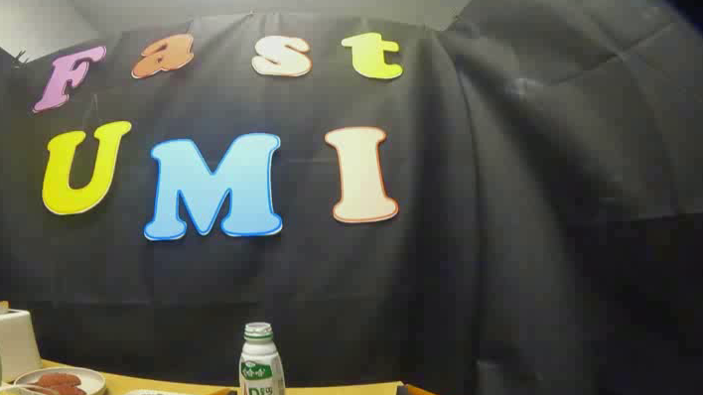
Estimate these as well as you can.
- Work out whether the spot at pixel x=245, y=297 or the spot at pixel x=218, y=74 is the more distant one.
- The spot at pixel x=218, y=74
- Work out whether the spot at pixel x=269, y=77 or the spot at pixel x=109, y=319 is the more distant one.
- The spot at pixel x=269, y=77
- Work out whether the spot at pixel x=258, y=393 or the spot at pixel x=136, y=53 is the more distant one.
- The spot at pixel x=136, y=53
